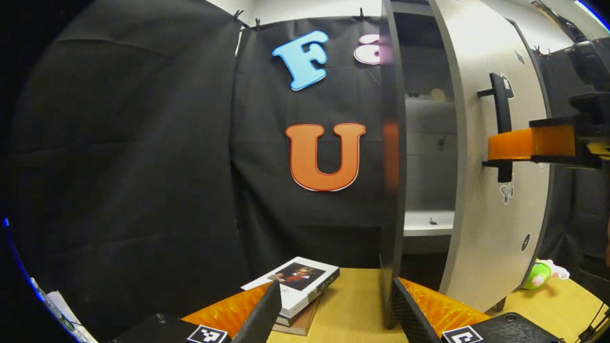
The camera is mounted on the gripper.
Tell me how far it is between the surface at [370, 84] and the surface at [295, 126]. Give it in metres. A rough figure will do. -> 0.37 m
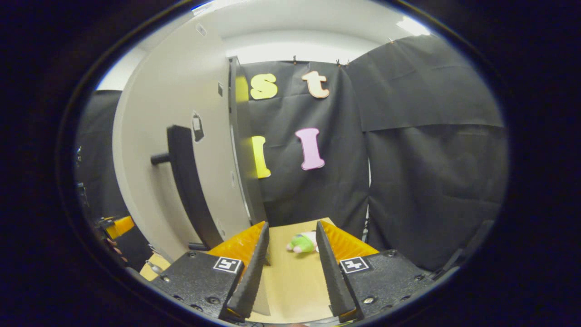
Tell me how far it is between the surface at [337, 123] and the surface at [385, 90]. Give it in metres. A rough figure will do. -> 0.42 m
